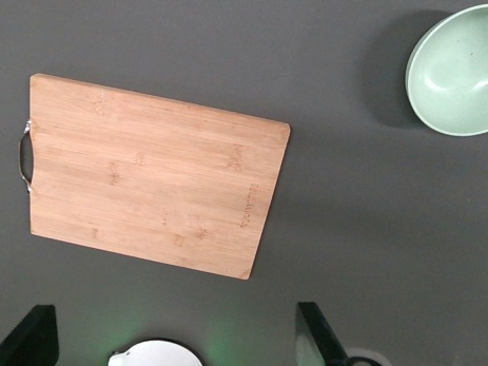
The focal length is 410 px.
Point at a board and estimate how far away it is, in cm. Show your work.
Position in the image: (144, 176)
Edges: (32, 153), (270, 202)
Apparent size = sqrt((270 - 32)^2 + (202 - 153)^2) = 243 px
True size ≈ 32.8 cm
Depth = focal length * true size / apparent size = 410 * 32.8 / 243 = 55.3 cm
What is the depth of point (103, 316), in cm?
66.9
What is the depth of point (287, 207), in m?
0.557
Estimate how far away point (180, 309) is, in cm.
64.7
